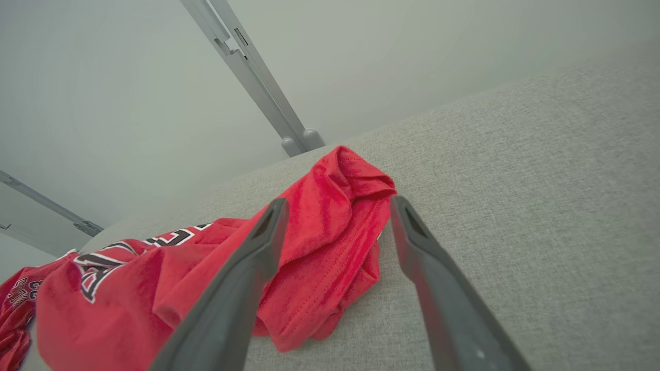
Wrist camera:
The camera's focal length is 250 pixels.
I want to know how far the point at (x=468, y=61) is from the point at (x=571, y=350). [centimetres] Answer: 54.0 cm
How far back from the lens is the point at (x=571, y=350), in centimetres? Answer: 12.2 cm
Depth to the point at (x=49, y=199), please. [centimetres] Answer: 95.1 cm
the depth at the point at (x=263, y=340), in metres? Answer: 0.192 m
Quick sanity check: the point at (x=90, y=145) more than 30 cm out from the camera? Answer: yep
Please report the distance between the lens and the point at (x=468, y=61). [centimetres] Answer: 51.3 cm
